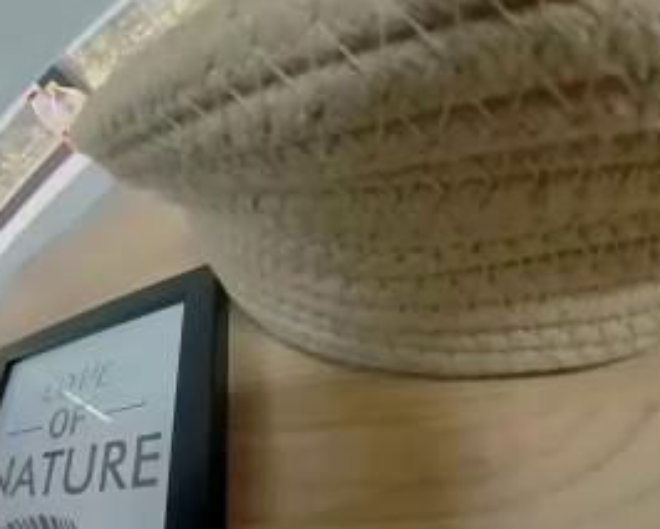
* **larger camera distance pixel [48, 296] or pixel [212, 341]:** Pixel [48, 296].
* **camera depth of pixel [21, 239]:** 0.954 m.
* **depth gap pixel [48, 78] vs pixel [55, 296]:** 0.690 m.
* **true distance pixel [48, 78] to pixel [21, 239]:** 0.534 m.
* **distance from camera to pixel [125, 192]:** 0.368 m.
